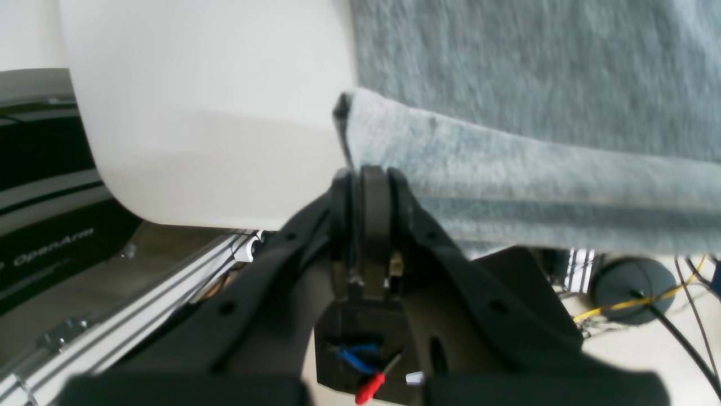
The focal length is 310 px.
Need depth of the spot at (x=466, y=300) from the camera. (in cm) 6.2 cm
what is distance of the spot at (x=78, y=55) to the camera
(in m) 0.226 m
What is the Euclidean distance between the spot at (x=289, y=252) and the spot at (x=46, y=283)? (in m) 1.159 m
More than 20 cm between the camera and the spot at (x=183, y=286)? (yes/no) yes
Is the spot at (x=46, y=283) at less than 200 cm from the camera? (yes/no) yes
